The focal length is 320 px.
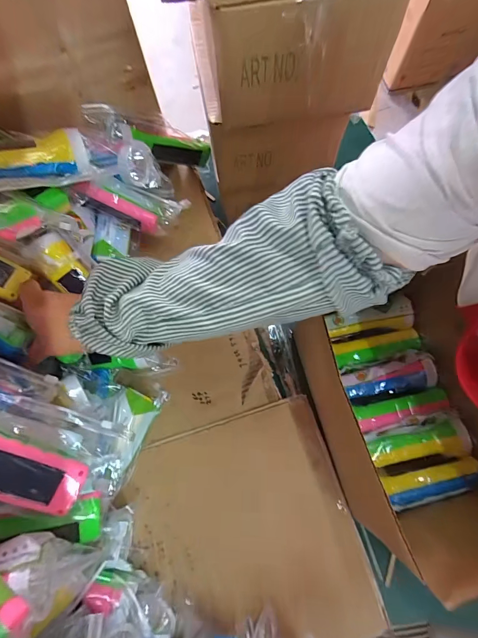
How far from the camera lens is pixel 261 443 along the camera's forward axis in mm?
462

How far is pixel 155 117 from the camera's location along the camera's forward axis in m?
0.49

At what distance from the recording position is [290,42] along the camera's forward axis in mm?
284

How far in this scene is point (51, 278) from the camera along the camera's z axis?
16.29 inches

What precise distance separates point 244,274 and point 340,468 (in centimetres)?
29.6

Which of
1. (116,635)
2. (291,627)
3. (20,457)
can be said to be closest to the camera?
(20,457)

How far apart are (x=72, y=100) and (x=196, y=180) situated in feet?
0.71

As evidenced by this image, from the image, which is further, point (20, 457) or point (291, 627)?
point (291, 627)

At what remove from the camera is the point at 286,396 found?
474mm

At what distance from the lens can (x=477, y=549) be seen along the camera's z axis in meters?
0.29

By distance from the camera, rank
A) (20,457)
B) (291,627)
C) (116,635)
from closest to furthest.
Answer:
1. (20,457)
2. (116,635)
3. (291,627)

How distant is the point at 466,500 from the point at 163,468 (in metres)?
0.38

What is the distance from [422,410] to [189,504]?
1.100 feet

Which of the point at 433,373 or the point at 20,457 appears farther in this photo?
the point at 433,373

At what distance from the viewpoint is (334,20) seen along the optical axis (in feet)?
0.89

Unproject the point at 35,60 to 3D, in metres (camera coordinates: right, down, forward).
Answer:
(-0.256, -0.327, 0.389)

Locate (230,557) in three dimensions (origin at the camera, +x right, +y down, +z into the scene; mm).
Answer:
(-10, 301, 419)

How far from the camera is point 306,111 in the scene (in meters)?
0.35

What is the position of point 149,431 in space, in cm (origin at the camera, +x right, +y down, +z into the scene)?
(-12.8, 16.0, 47.1)

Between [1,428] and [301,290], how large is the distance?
284 mm

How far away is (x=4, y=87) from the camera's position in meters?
0.41

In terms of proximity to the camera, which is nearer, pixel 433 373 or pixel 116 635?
pixel 116 635

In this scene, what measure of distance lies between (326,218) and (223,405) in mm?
344
